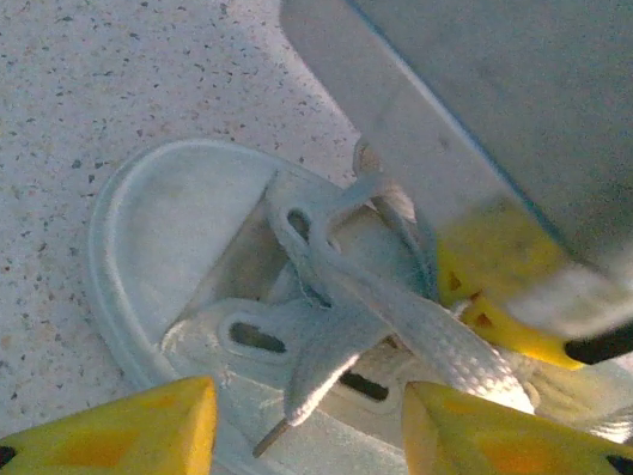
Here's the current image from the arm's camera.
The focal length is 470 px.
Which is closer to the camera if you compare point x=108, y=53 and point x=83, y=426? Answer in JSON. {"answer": "point x=83, y=426"}
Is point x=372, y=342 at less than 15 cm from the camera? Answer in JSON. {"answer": true}
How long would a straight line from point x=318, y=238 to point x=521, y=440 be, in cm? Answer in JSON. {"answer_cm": 7.6}
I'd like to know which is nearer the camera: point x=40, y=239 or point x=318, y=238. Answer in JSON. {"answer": "point x=318, y=238"}
